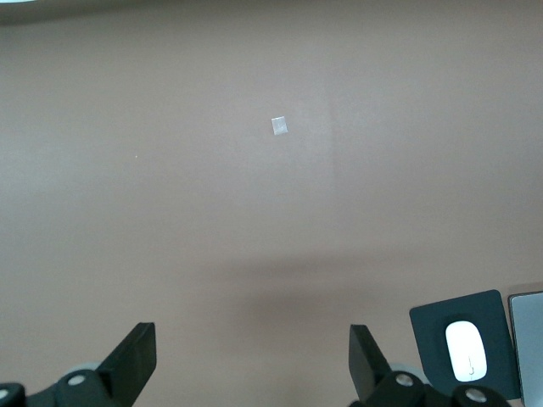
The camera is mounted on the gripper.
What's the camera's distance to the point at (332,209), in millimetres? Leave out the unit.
598

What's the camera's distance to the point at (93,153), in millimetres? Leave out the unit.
631

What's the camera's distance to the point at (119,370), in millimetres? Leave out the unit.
115

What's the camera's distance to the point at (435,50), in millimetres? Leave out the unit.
560

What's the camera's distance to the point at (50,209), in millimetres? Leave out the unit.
647

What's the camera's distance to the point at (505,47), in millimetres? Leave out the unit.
550

